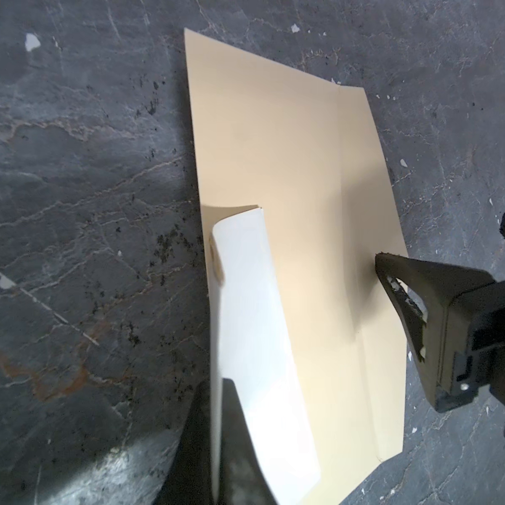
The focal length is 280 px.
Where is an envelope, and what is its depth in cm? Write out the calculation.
Position in the image: (288, 148)
Edges: (260, 56), (360, 482)
Apparent size = √((360 - 260)² + (482 - 56)²) = 438 px
Physical size ≈ 23.0 cm
Depth = focal length × physical size / apparent size = 280 × 23.0 / 438 = 14.7 cm
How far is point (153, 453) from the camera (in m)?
0.110
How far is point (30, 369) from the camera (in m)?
0.093
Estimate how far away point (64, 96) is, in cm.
10.3
